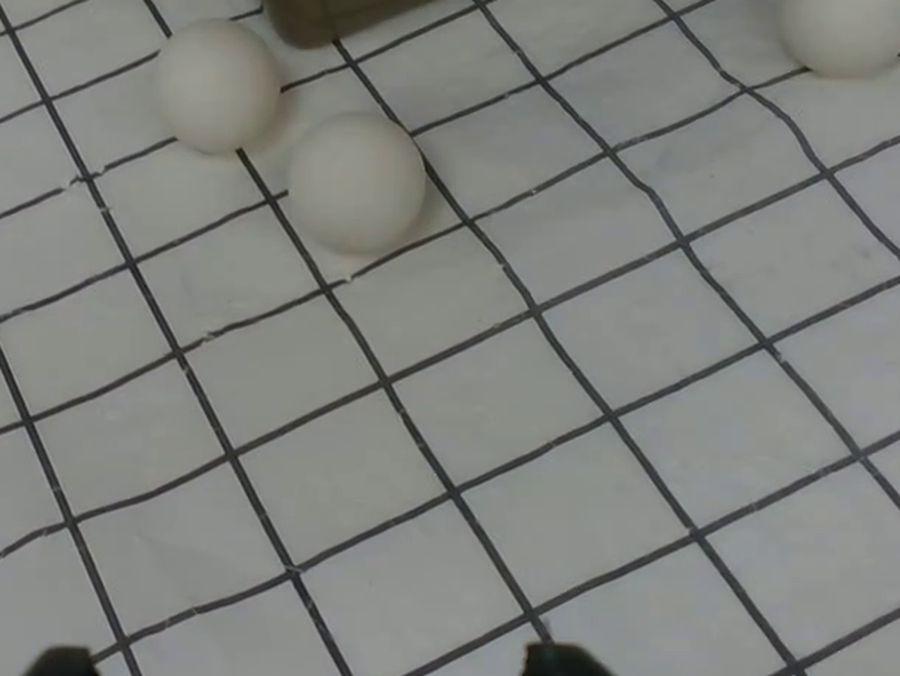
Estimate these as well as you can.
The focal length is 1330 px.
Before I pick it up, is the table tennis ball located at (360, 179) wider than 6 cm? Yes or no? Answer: no
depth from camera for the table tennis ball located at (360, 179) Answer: 15.0 in
